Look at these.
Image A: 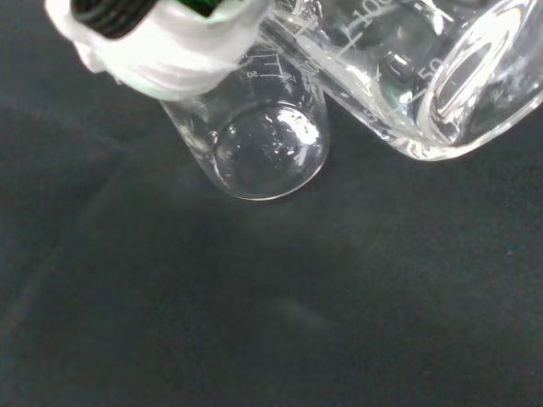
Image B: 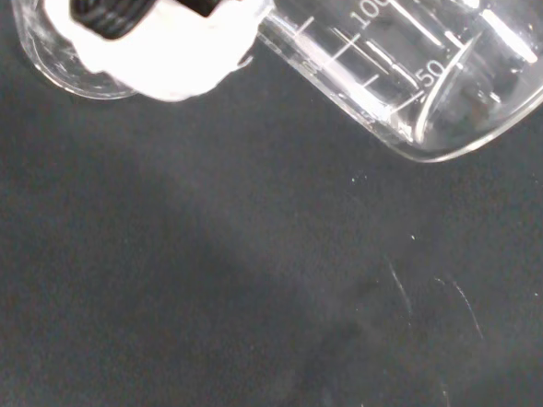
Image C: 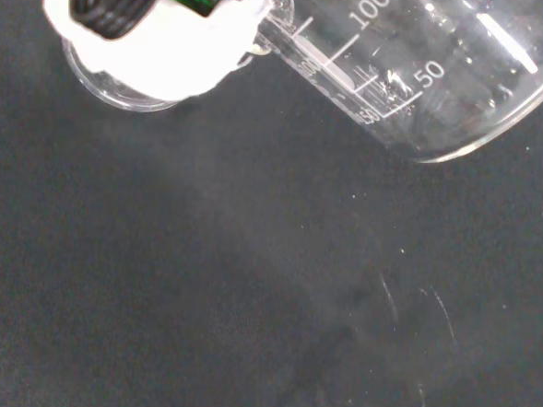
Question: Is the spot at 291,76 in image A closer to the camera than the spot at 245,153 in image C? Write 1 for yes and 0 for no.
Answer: 1

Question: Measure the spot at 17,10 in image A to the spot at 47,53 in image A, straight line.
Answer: About 57 mm

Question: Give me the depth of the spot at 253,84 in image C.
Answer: About 282 mm

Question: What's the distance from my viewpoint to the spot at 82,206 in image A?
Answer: About 277 mm

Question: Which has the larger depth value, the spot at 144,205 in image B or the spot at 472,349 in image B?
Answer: The spot at 472,349 in image B

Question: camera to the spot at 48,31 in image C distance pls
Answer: About 244 mm

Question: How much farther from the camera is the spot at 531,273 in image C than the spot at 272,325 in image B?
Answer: 101 mm

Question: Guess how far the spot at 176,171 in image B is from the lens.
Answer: About 242 mm

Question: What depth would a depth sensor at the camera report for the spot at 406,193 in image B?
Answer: About 281 mm

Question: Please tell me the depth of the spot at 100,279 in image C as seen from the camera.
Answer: About 240 mm

